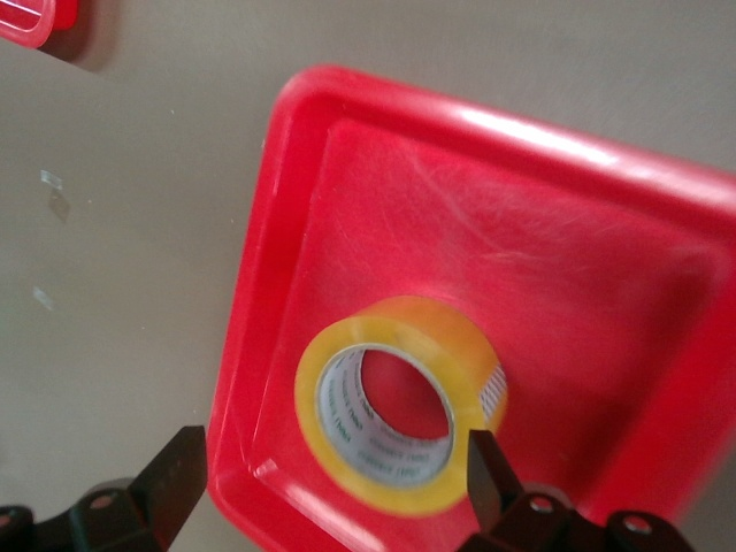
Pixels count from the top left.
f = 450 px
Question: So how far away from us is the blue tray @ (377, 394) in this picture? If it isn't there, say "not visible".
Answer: not visible

Question: Depth of pixel (368, 78) from the viewer?
Answer: 224 mm.

Question: Does this frame include the tray?
Answer: Yes.

